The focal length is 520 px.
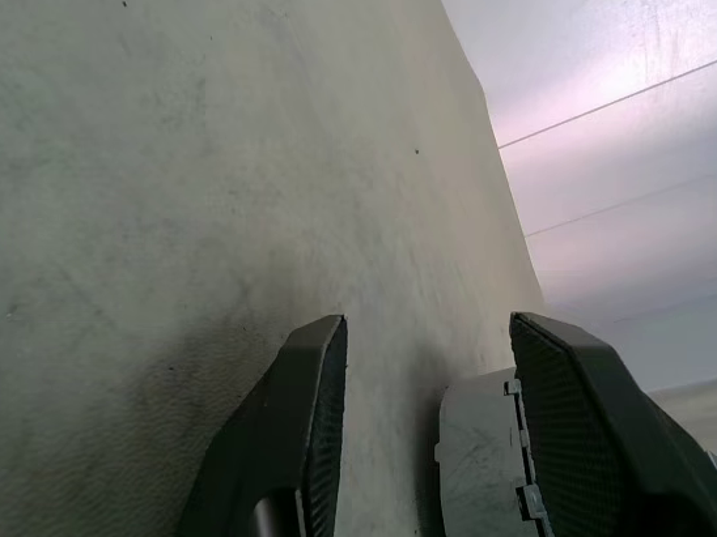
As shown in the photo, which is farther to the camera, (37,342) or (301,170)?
(301,170)

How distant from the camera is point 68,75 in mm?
81

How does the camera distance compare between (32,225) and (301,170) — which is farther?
(301,170)

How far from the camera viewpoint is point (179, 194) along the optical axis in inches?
3.71

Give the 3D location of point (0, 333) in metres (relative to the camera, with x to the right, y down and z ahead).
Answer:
(-0.043, 0.008, 0.062)

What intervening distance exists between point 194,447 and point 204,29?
0.092 m

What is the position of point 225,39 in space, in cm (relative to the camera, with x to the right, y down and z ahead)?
(-3.2, -5.5, 12.6)

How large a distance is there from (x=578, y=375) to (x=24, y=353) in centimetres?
7.3

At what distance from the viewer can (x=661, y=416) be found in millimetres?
64

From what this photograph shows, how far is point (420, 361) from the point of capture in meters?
0.183

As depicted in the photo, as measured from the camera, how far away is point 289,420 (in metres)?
0.068

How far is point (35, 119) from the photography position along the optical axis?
73mm

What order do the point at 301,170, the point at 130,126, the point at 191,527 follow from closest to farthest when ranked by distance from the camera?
the point at 191,527 → the point at 130,126 → the point at 301,170

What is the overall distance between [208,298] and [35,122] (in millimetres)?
37

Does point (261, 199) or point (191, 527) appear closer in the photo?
point (191, 527)

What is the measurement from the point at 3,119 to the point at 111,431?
0.146ft

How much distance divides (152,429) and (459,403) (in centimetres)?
11.2

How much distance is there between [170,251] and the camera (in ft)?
0.287

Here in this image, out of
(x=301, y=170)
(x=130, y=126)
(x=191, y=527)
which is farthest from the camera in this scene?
(x=301, y=170)

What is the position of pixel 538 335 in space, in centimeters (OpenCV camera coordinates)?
(3.2, 1.2, 8.9)

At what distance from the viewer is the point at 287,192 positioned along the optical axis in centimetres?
13.0

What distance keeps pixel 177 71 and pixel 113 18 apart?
1.5 cm

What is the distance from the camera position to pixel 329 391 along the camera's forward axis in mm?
84
